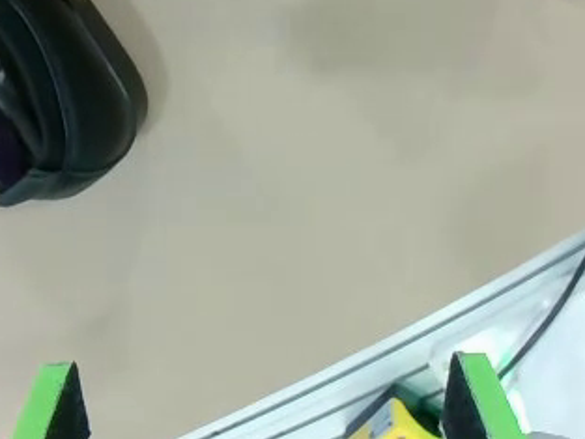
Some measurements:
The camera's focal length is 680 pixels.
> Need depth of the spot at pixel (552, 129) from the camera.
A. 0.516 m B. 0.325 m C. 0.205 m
B
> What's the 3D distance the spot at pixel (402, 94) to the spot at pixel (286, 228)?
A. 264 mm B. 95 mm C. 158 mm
B
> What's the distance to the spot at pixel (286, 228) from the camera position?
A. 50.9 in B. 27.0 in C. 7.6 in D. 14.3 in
D
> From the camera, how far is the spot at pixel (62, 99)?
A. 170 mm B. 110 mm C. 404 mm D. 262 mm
D
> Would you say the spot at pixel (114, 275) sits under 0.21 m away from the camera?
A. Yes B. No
B
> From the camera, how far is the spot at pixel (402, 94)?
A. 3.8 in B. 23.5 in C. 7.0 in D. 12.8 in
D
